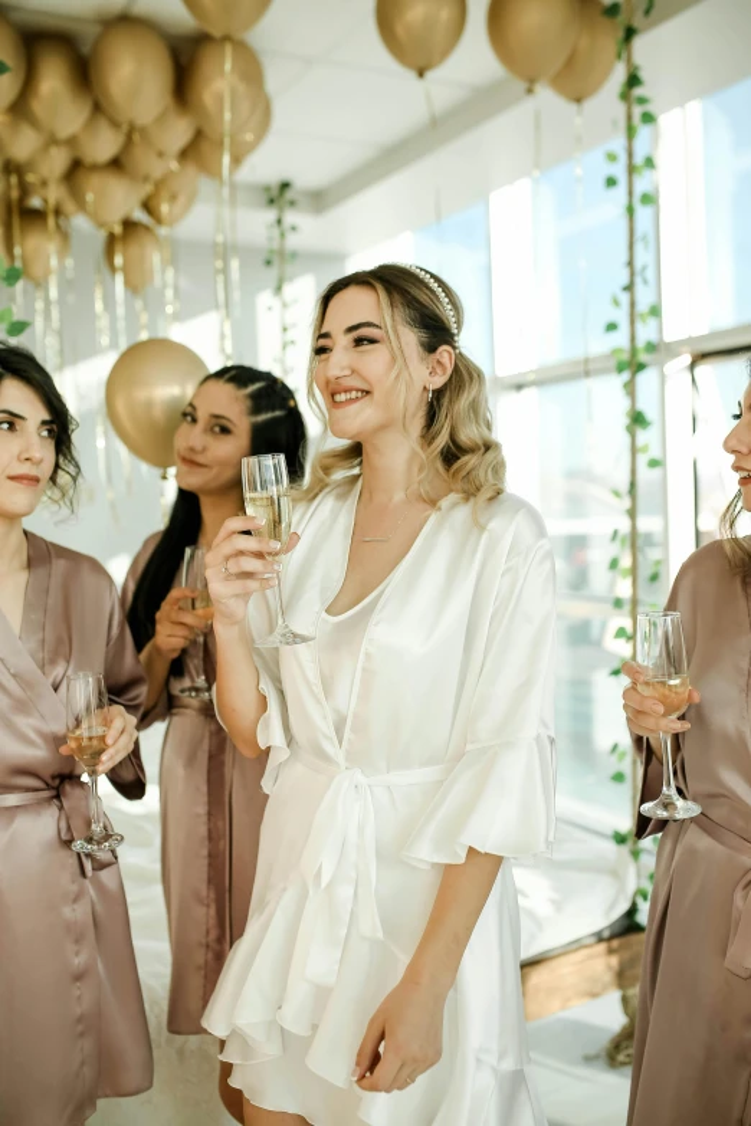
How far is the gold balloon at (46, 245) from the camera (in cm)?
433.2
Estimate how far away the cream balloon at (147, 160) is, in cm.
384.0
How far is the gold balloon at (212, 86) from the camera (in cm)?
337.3
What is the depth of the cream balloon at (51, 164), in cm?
375.6
